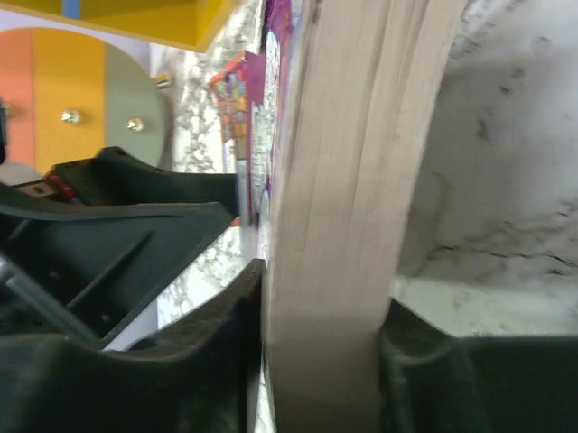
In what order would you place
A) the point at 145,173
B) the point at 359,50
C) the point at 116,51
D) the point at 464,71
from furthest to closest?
the point at 116,51 → the point at 145,173 → the point at 464,71 → the point at 359,50

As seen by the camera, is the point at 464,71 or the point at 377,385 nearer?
the point at 377,385

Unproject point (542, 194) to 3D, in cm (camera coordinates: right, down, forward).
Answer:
(9.2, -0.8, 13.3)

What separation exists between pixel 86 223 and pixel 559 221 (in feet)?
0.639

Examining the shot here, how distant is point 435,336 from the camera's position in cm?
7.5

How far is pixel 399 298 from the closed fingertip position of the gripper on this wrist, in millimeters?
73

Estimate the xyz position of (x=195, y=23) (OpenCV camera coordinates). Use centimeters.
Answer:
(-10.8, -22.7, 46.9)

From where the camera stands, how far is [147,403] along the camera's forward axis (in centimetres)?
5.5

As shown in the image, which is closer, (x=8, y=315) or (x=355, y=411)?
(x=355, y=411)

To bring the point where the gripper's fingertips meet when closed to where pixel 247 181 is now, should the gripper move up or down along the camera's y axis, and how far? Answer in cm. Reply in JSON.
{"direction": "up", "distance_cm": 3.9}

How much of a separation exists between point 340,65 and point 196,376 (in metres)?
0.059

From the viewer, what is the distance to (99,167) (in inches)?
10.98

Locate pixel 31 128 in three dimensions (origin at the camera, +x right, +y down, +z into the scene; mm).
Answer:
(-328, -113, 530)

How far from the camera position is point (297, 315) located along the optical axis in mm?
85

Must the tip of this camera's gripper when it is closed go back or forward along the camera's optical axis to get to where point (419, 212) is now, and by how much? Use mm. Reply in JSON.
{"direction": "forward", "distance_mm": 36}

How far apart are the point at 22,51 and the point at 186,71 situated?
0.643ft

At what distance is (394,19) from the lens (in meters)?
0.067

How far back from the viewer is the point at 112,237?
0.187 m

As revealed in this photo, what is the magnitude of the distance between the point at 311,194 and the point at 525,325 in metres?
0.114

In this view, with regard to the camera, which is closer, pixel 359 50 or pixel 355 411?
pixel 359 50

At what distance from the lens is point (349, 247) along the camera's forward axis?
0.264 ft

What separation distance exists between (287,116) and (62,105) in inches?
22.37

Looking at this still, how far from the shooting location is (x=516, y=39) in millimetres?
141

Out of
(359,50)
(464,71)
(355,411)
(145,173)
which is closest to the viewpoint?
(359,50)

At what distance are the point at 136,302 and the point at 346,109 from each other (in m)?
0.157

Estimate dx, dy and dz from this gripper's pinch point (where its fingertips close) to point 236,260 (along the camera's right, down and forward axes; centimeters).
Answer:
(-6.0, 2.5, 25.4)

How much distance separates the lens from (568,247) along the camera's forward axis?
125mm
